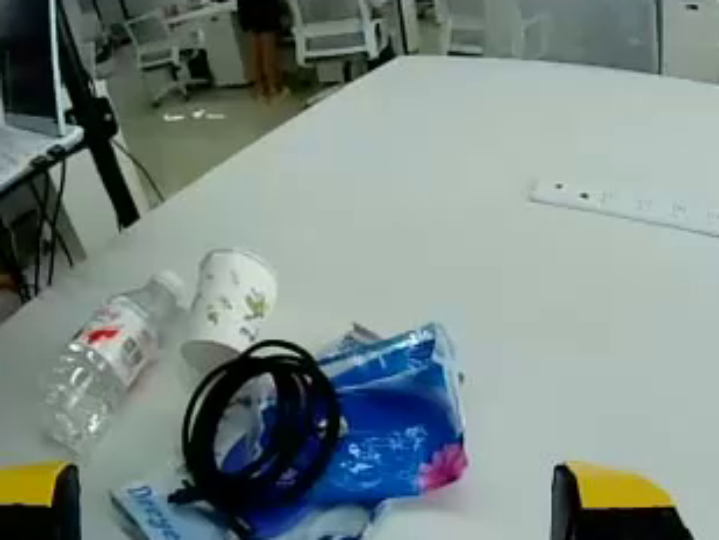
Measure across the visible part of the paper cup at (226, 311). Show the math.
Real size ≈ 5.3 cm
Opposite edges: (194, 304), (264, 319)
Size in pixels = sqrt((264 - 194)^2 + (319 - 304)^2) = 72 px
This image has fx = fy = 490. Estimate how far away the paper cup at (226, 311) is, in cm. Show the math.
Distance = focal length * real size / size in pixels = 490 * 5.3 / 72 = 36.1 cm
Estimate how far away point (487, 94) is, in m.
0.791
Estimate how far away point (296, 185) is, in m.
0.622
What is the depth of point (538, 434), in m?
0.268
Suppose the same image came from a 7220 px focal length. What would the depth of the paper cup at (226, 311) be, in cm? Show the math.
Distance = focal length * real size / size in pixels = 7220 * 5.3 / 72 = 531.5 cm
